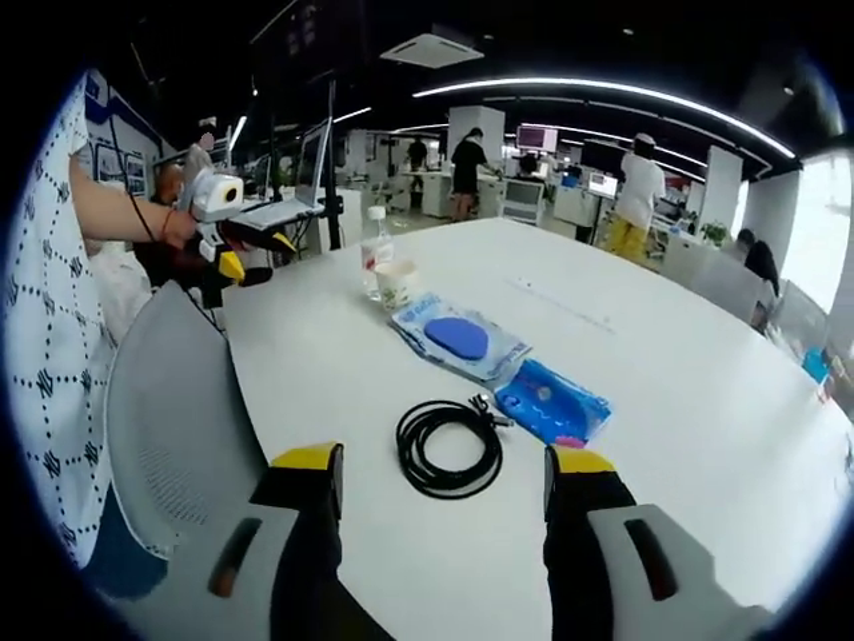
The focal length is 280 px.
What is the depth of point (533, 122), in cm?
467.2
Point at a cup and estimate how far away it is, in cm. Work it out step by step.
Position in the image: (398, 286)
Endpoints: (379, 288), (418, 279)
Size in pixels = √((418 − 379)² + (288 − 279)²) = 40 px
Real size ≈ 6.8 cm
Distance = focal length × real size ÷ size in pixels = 280 × 6.8 ÷ 40 = 47.6 cm
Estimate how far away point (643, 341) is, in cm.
46.0
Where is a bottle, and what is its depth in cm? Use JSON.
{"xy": [378, 247], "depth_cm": 47.8}
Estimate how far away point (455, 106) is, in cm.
457.9
